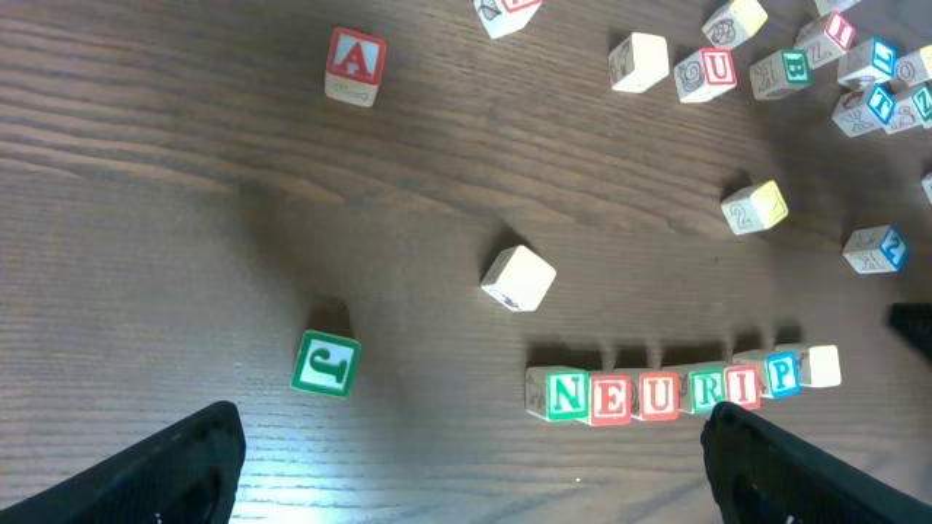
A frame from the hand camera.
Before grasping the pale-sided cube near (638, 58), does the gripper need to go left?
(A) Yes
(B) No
(B) No
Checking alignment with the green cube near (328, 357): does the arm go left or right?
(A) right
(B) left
(B) left
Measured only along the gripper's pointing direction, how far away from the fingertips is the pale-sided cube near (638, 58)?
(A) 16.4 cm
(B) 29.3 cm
(B) 29.3 cm
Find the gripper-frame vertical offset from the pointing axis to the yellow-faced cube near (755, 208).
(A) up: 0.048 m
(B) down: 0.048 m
(B) down: 0.048 m
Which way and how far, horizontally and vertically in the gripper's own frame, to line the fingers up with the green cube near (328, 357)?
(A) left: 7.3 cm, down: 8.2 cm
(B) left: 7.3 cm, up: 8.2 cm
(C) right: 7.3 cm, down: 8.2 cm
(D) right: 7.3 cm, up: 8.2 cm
(A) left: 7.3 cm, down: 8.2 cm
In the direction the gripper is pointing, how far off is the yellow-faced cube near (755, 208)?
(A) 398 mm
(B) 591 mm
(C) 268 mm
(C) 268 mm
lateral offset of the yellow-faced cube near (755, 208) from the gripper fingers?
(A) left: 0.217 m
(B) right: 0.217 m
(B) right: 0.217 m
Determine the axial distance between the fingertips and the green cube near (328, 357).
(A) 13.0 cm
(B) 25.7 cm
(A) 13.0 cm
